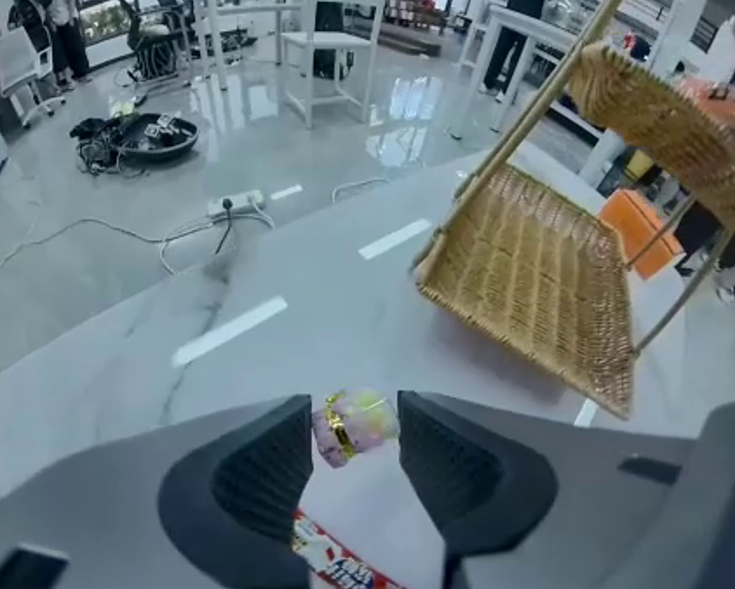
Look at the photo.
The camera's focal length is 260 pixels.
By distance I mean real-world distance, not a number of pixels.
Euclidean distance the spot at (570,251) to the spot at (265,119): 151.4 cm
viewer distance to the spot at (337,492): 16.0 cm
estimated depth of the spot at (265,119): 118.5 cm
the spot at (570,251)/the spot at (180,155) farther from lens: the spot at (180,155)
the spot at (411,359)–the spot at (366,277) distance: 8.6 cm
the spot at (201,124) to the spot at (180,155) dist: 35.6 cm
